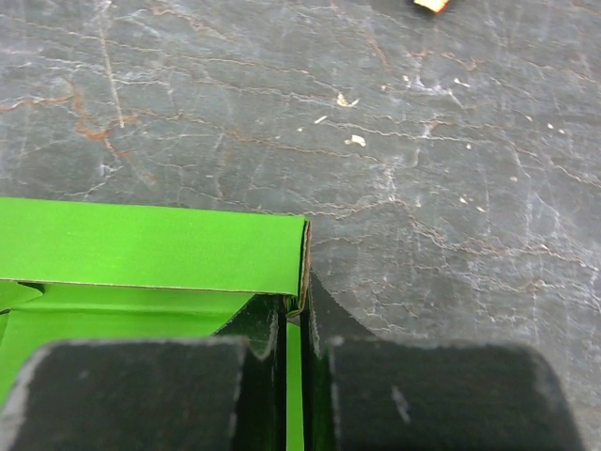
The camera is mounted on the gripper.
Input: Could you check if the spot at pixel (x=440, y=206) is closer to the camera than 400 mm?
Output: yes
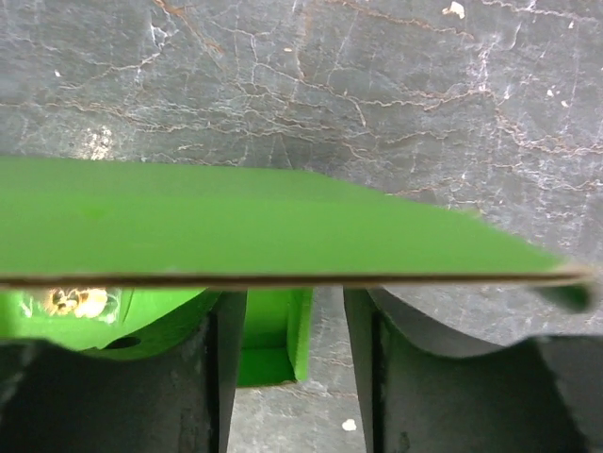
Input: Could you check if the spot at pixel (x=456, y=27) is closer to the camera than 70 mm?
Output: no
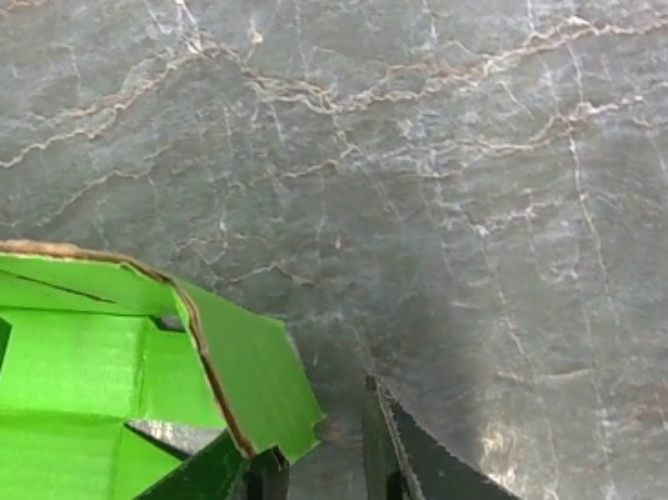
Input: Could you check if the spot at pixel (x=474, y=402) is closer to the camera than 67 mm?
Output: no
